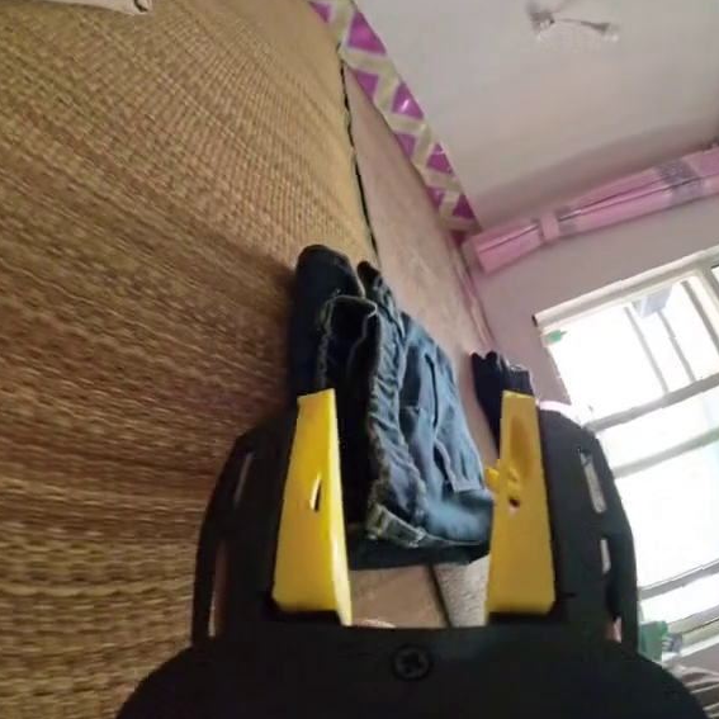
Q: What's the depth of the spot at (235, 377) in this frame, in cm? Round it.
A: The spot at (235, 377) sits about 32 centimeters away.
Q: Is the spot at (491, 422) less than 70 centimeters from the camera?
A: no
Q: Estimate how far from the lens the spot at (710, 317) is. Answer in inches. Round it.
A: 88 inches from the camera.
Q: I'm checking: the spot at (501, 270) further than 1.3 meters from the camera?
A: yes
